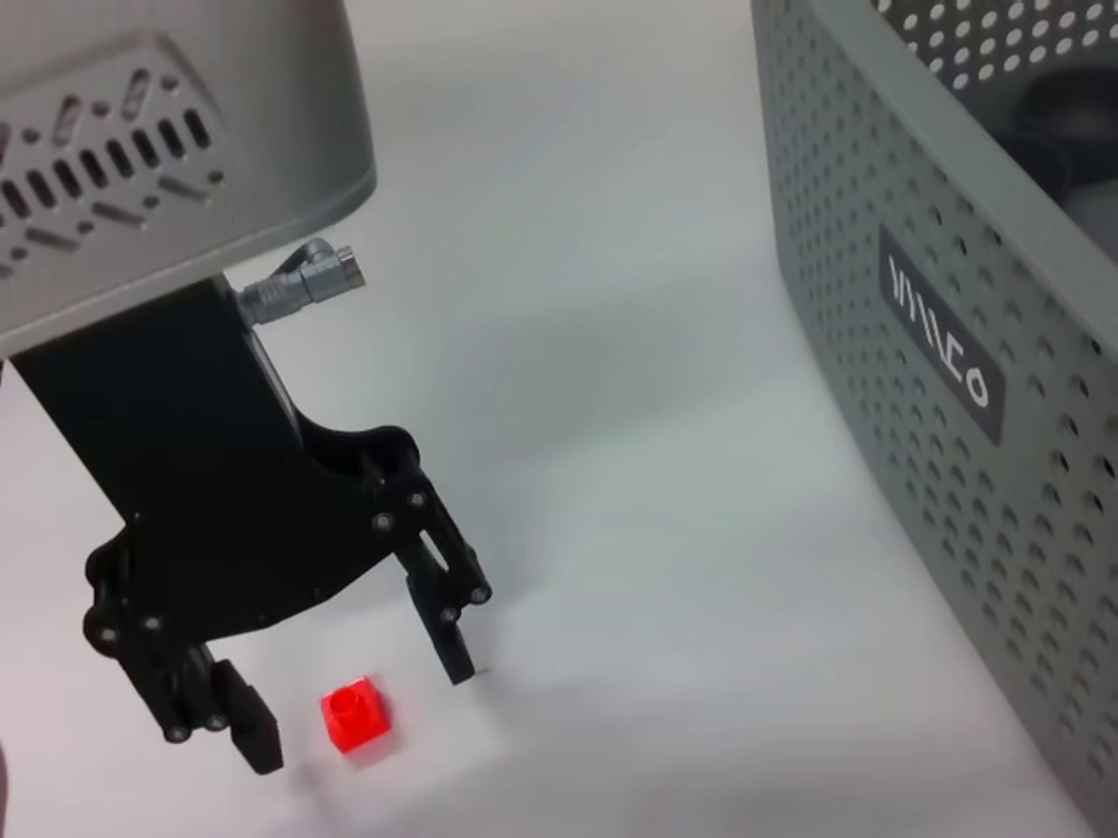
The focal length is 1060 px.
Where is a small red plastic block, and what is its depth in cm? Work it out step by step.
Position in the image: (355, 711)
Endpoints: (327, 728), (383, 700)
Span in the image = sqrt((383 - 327)^2 + (728 - 700)^2) = 63 px
True span: about 1.7 cm
Distance from the camera = focal length * true span / span in the image = 1060 * 1.7 / 63 = 28.6 cm
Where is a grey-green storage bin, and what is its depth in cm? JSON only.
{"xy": [952, 292], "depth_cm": 21.9}
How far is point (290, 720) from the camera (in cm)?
32.1
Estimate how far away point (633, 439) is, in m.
0.363
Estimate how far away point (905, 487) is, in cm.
29.1
